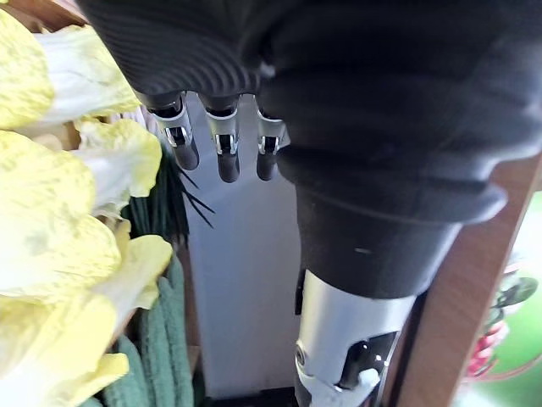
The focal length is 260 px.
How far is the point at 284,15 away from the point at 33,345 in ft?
0.904

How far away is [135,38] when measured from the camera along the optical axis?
0.065 metres

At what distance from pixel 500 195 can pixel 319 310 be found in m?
0.062

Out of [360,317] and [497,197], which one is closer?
[497,197]

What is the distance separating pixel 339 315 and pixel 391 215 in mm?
43

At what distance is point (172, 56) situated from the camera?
6.9 centimetres

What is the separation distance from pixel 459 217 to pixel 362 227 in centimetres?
2.2

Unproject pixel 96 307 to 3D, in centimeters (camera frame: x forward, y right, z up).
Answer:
(25.0, -17.5, -9.2)

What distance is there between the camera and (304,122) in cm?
6.0

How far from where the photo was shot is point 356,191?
6.1 centimetres

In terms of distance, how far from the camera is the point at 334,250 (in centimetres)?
7.4

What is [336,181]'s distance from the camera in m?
0.062

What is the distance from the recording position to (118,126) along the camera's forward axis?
0.291m

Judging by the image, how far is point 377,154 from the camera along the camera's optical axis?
56mm

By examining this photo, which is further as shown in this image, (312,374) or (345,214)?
(312,374)

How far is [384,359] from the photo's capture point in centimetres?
10.2

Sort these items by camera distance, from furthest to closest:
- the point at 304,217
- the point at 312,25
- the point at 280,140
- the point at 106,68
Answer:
the point at 106,68 > the point at 280,140 > the point at 304,217 > the point at 312,25

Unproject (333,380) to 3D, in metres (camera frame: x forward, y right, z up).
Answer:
(0.114, 0.025, -0.074)

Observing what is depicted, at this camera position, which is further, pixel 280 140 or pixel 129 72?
pixel 280 140

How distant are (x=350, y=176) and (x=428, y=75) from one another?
0.024 m

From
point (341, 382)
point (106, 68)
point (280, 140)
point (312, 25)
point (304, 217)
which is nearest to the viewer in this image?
point (312, 25)

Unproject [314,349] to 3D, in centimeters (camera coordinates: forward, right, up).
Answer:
(10.7, 1.5, -5.7)

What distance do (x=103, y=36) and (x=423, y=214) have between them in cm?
9.5
